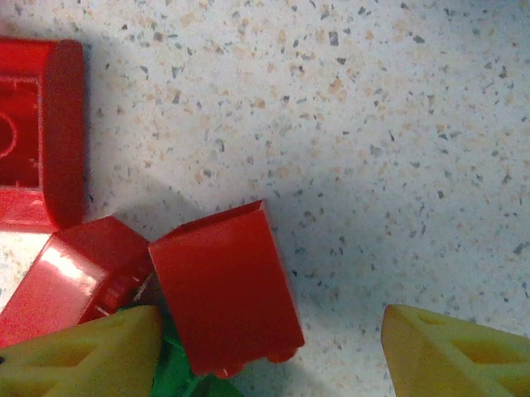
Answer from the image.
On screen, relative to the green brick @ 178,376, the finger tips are higher.
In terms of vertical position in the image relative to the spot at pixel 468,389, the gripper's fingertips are further up.
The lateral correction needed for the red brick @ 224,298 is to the left.
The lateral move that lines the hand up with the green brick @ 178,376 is 0.03 m to the left.
